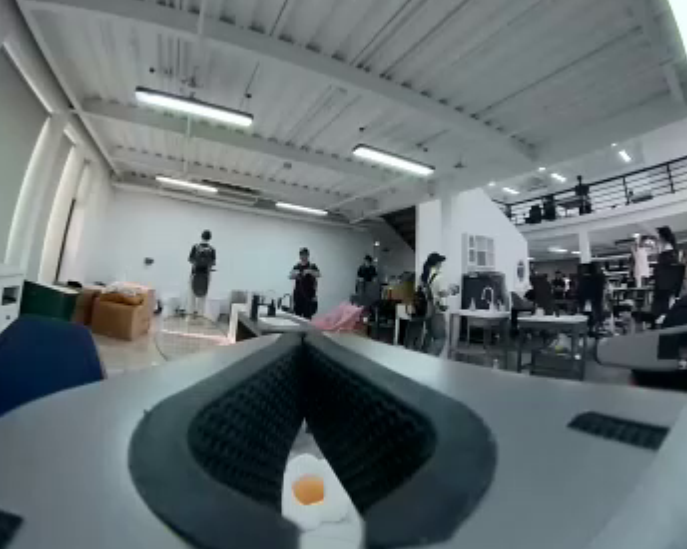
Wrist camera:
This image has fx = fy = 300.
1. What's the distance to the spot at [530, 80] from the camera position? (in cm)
The camera is 218 centimetres from the spot at [530, 80].
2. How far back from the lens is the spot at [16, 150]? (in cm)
The camera is 182 centimetres from the spot at [16, 150].
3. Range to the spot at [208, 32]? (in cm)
It's about 153 centimetres away.
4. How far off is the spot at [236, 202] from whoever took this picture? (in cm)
The camera is 522 centimetres from the spot at [236, 202].
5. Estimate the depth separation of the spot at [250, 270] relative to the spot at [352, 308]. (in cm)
My estimate is 184 centimetres.
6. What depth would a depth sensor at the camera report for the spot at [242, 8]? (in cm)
Maybe 149 centimetres.
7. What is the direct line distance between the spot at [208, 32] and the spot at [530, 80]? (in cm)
279 centimetres or so.
